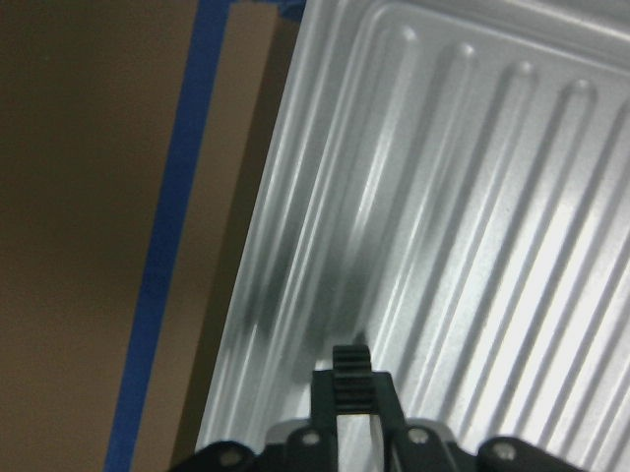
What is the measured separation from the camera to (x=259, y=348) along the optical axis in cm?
16.4

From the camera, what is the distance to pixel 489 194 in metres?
0.153

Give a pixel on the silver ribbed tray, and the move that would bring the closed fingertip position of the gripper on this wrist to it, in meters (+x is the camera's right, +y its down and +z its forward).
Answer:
(472, 197), offset (0.040, -0.071, -0.007)

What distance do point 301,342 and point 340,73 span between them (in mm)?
92

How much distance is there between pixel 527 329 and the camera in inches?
6.41

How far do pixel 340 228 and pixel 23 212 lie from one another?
0.354 feet

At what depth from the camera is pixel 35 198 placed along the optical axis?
6.07 inches

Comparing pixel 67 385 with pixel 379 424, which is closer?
pixel 379 424

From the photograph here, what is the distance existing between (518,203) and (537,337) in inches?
1.96

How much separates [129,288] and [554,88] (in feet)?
0.515

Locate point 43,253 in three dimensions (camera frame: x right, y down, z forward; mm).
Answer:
(-95, 6, 158)

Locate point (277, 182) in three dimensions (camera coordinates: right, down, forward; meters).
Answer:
(-0.013, -0.018, 0.152)

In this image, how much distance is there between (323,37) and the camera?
0.142 metres

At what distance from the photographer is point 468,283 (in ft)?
0.523

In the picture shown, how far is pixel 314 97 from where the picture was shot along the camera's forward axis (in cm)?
14.6

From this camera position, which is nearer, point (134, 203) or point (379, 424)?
point (379, 424)

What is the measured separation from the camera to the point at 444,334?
16.3 cm

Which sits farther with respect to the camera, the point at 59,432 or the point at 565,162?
the point at 59,432
